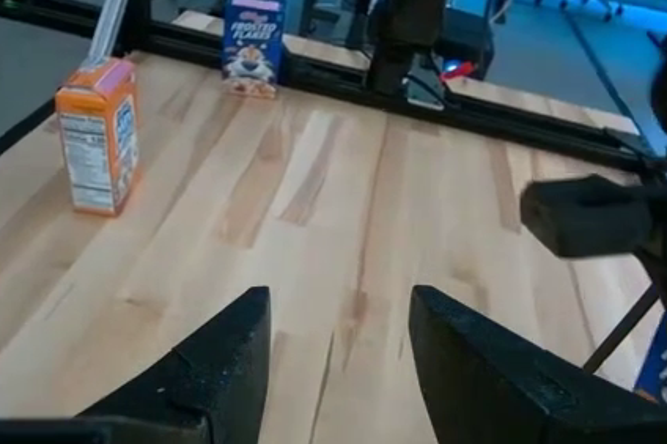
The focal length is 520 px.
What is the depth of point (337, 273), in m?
0.464
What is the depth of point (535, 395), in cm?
6.3
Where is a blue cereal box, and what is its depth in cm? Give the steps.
Position in the image: (255, 10)
Edges: (223, 43), (281, 46)
Size in the image = sqrt((281 - 223)**2 + (46 - 43)**2) = 58 px
Real size ~ 7.2 cm
Distance from the camera = focal length * real size / size in the image = 520 * 7.2 / 58 = 64.6 cm
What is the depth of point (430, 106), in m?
0.706
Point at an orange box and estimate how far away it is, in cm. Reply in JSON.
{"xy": [95, 96], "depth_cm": 39.3}
